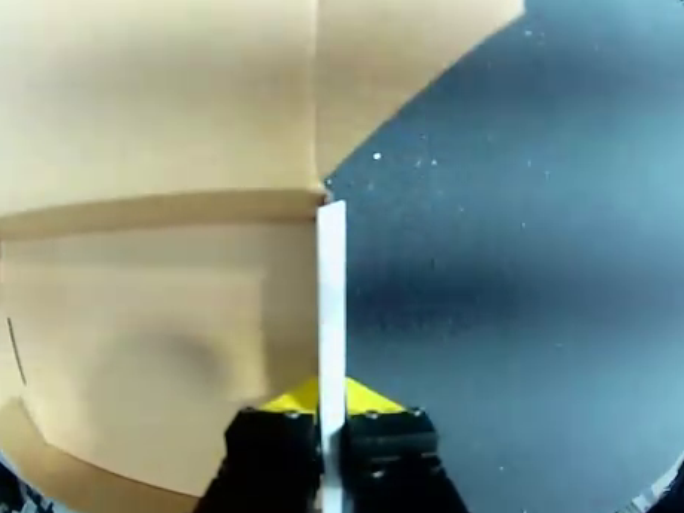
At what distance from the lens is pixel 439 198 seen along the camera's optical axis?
105 mm

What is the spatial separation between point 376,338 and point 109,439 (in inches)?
5.97

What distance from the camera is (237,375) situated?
0.343 ft

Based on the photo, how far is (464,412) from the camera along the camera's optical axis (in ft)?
0.366

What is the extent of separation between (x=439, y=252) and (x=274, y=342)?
0.066m

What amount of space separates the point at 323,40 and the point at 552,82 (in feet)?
0.338

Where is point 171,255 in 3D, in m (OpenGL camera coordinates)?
(-0.062, 0.001, -0.101)

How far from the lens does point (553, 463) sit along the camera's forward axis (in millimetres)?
118

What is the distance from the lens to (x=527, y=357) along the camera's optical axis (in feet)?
0.362

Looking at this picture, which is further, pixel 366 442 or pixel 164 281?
pixel 164 281

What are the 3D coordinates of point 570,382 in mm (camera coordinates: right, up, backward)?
(112, -61, -113)

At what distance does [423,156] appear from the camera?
0.339ft

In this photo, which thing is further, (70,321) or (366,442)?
(70,321)

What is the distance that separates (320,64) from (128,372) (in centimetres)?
14.8

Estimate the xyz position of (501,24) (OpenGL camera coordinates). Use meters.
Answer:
(0.074, 0.106, -0.099)

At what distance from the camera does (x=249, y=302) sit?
10.3cm

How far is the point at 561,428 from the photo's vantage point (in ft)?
0.378

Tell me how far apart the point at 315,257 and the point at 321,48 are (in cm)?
7.9

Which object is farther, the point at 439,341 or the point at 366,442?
the point at 439,341

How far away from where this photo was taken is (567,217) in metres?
0.106

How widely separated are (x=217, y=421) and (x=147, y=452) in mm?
53
